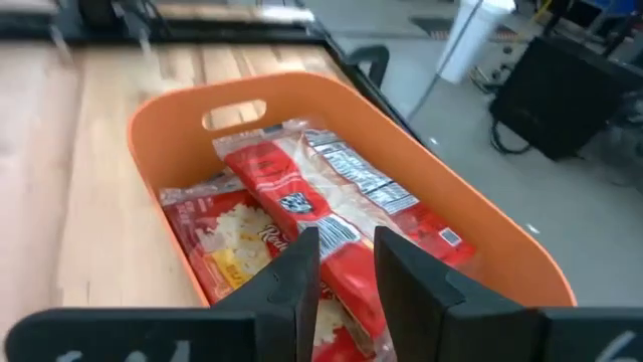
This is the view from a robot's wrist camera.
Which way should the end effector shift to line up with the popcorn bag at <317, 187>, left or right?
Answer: left
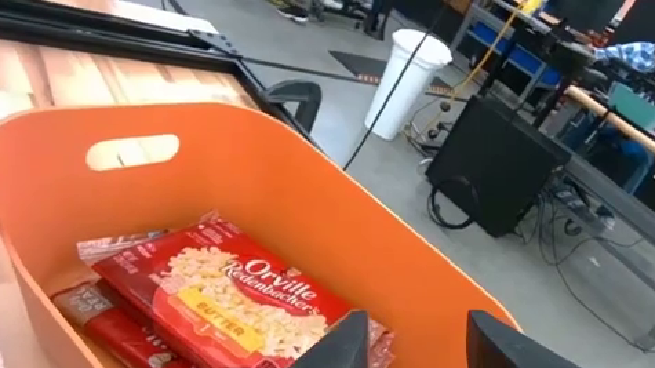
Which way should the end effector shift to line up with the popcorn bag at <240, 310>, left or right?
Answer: left
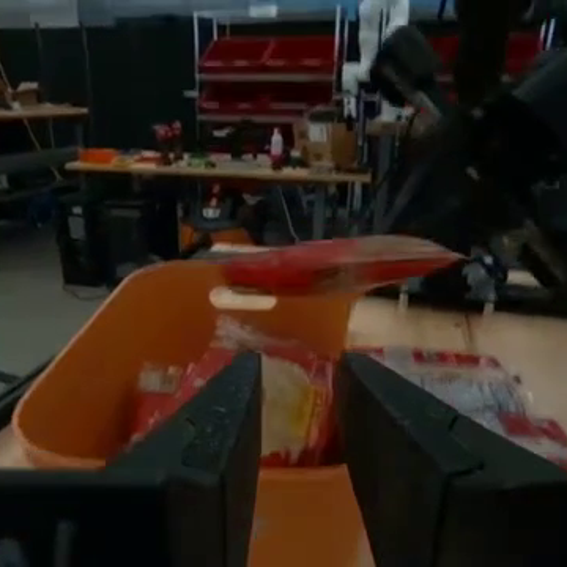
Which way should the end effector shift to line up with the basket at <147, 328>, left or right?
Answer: left
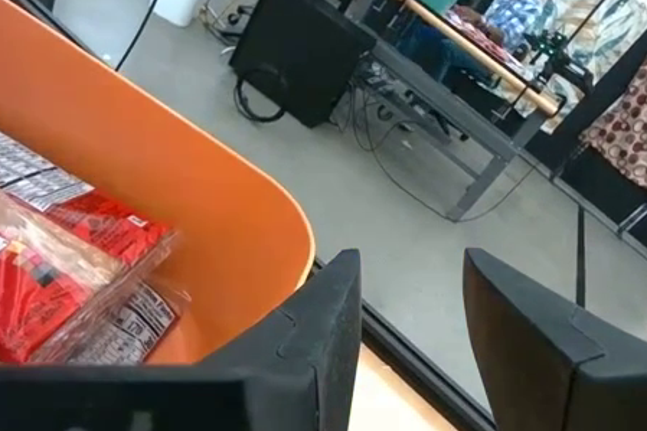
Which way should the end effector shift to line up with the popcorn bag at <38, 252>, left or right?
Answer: left
